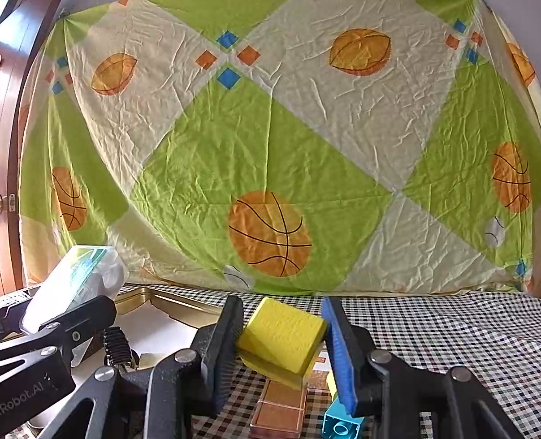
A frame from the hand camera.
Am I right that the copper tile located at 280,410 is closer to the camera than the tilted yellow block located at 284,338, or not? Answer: no
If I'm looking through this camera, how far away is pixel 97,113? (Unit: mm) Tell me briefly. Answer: The camera is separated from pixel 97,113 by 520 mm.
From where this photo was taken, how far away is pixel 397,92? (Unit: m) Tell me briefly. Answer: Pixel 397,92 lies at roughly 0.457 m from the camera.
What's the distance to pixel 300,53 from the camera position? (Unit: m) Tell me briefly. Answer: From where the picture was taken, pixel 300,53 is about 0.473 m away.
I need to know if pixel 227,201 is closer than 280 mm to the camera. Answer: no
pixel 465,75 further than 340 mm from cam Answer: yes
